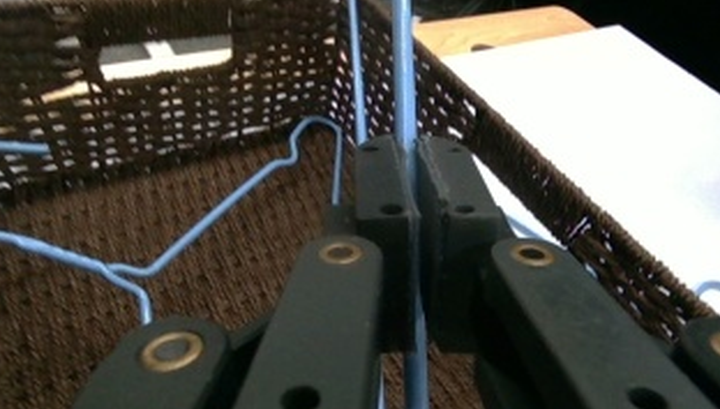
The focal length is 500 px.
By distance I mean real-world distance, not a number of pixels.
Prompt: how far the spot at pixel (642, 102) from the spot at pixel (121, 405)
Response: about 64.8 centimetres

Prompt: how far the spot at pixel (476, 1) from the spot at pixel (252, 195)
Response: about 172.7 centimetres

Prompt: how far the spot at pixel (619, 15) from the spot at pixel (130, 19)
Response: about 148.3 centimetres

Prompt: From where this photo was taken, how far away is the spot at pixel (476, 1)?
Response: about 183.0 centimetres

